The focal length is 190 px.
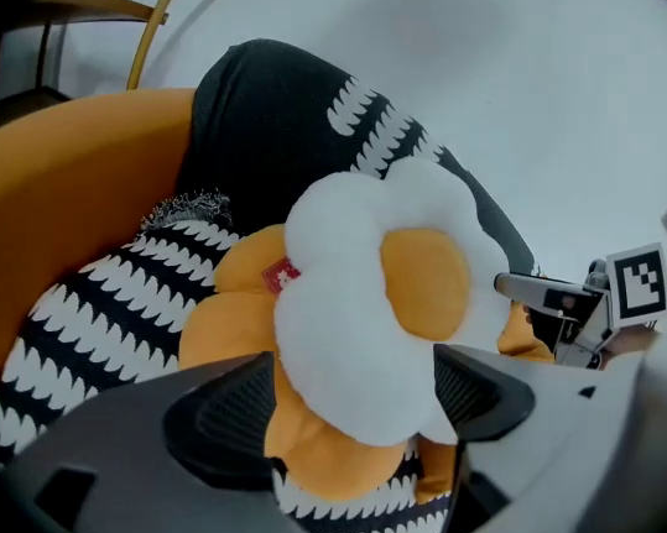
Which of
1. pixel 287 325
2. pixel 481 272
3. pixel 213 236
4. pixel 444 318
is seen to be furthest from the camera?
pixel 213 236

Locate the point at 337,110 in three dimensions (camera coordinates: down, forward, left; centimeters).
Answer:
(-20.3, 19.8, -0.1)

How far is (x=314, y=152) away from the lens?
221 millimetres

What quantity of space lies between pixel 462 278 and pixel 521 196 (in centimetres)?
32.2

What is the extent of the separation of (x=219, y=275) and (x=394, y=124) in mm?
295

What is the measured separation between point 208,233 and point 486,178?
0.49m

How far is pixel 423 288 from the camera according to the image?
17.2cm

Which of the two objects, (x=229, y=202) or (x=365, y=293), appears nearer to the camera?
(x=365, y=293)

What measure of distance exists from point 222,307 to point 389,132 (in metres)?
0.29

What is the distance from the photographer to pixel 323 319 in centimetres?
14.1

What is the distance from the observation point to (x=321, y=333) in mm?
139

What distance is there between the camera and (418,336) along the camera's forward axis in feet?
0.54

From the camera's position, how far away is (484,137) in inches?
8.83

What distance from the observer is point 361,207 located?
189 millimetres

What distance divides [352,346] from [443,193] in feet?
0.67

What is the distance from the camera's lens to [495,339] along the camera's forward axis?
6.79 inches

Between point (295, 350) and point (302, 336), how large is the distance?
0.01m

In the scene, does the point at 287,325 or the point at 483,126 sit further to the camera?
the point at 483,126

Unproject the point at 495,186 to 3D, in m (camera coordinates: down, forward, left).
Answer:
(-0.160, 0.275, -0.324)

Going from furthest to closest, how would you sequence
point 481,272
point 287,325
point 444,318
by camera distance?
point 481,272
point 444,318
point 287,325

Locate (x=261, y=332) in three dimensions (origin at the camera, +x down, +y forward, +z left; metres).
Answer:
(0.059, 0.162, 0.065)

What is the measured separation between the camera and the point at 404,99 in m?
0.22
